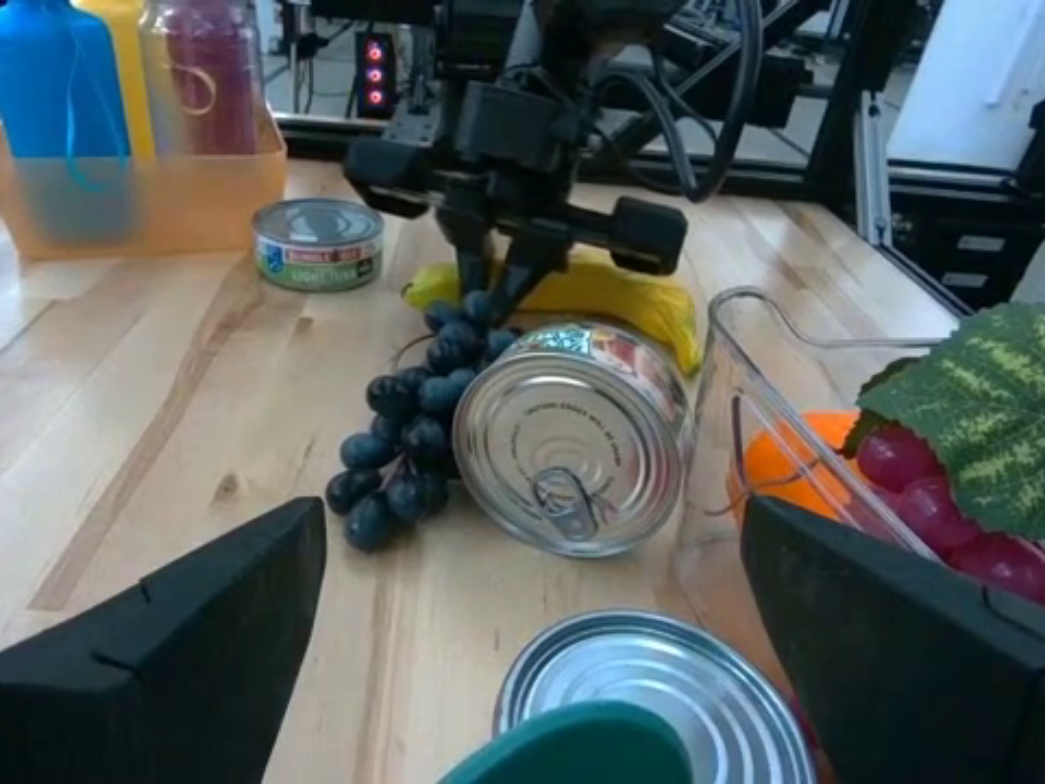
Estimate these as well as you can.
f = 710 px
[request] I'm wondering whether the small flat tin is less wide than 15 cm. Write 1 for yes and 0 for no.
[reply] 1
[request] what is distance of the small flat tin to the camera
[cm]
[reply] approx. 44.4 cm
